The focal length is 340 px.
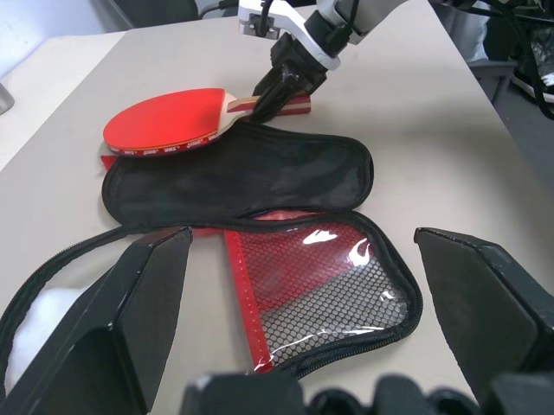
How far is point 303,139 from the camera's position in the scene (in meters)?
0.333

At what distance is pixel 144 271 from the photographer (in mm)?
70

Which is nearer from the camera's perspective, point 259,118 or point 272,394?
point 272,394

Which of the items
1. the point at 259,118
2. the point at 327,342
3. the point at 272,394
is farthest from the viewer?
the point at 259,118

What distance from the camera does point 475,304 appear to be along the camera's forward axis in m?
0.074

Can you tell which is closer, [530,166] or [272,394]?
[272,394]

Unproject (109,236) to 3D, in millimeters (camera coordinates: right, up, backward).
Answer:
(-128, -22, -264)

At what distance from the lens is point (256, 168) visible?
32.2 centimetres

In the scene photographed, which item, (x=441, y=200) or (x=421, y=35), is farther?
(x=421, y=35)

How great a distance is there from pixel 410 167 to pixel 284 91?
147 millimetres

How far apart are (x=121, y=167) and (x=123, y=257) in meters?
0.297

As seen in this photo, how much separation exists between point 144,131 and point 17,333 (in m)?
0.218

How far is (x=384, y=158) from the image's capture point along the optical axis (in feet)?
1.024

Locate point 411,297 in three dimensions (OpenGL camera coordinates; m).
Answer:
(0.082, -0.054, -0.208)

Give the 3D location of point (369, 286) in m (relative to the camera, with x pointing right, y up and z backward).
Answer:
(0.059, -0.050, -0.217)

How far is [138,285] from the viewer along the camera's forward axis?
0.216 ft

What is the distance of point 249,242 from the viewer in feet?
0.827

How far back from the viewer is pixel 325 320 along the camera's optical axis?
202mm

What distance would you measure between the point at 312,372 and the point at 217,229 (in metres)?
0.131

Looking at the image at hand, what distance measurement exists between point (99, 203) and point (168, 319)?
28.5 centimetres

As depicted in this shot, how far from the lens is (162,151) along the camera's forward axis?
0.329 metres

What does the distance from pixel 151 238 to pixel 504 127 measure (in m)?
0.347

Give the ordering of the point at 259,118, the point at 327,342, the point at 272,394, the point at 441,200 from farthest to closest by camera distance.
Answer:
the point at 259,118 > the point at 441,200 > the point at 327,342 > the point at 272,394
